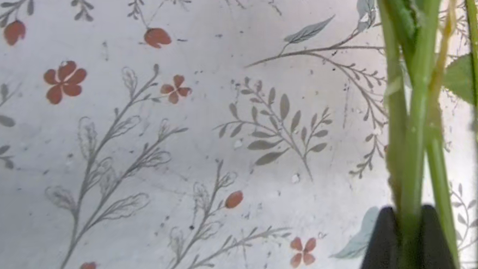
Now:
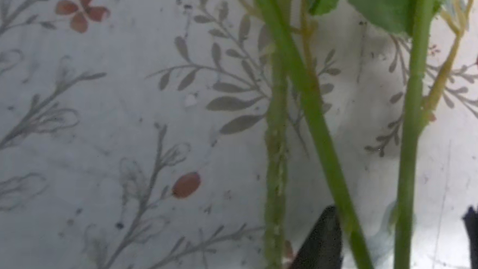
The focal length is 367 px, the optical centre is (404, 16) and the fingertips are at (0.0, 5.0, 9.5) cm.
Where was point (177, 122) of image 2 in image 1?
[229, 158]
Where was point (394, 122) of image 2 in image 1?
[368, 154]
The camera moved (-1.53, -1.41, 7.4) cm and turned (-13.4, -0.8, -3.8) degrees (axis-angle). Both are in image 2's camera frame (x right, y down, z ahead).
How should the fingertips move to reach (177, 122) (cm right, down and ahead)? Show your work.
Same point in image 1: (229, 158)
Lens distortion: small, but non-square pixels can throw off triangulation
Estimated depth: about 10.8 cm
Right of the camera: about -6.7 cm
Down from the camera: about 2.9 cm
Offset = (right, down, depth) - fingertips = (-6.7, 2.9, 10.8) - (0.0, 5.0, 9.5) = (-6.7, -2.1, 1.3) cm
Would the fingertips close on that exact spot? no
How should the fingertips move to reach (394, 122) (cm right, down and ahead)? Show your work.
Same point in image 1: (368, 154)
Lens distortion: small, but non-square pixels can throw off triangulation
Estimated depth: about 12.4 cm
Right of the camera: about -0.4 cm
Down from the camera: about 3.4 cm
Offset = (right, down, depth) - fingertips = (-0.4, 3.4, 12.4) - (0.0, 5.0, 9.5) = (-0.4, -1.6, 2.9) cm
Would the fingertips close on that exact spot? no
